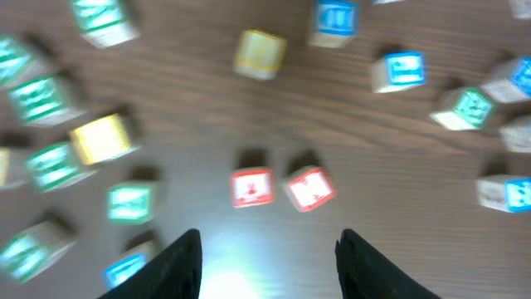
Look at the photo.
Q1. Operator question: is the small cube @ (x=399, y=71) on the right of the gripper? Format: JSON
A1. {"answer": true}

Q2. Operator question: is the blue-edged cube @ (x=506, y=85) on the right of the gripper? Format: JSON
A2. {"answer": true}

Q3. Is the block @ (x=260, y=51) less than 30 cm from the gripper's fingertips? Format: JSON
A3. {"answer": true}

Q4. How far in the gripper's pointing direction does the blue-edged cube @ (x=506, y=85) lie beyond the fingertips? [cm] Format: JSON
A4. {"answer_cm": 19.0}

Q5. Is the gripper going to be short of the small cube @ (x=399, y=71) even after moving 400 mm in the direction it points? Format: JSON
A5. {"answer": false}

